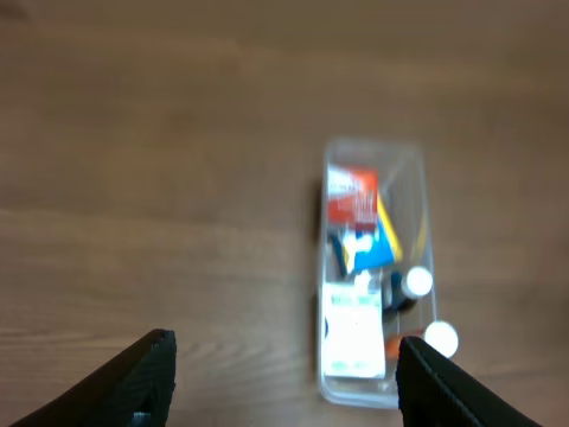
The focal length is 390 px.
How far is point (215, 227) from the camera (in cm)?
54.5
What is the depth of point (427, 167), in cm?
60.2
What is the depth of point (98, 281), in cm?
50.8
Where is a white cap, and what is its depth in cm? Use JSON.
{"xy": [440, 336], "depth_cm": 37.6}
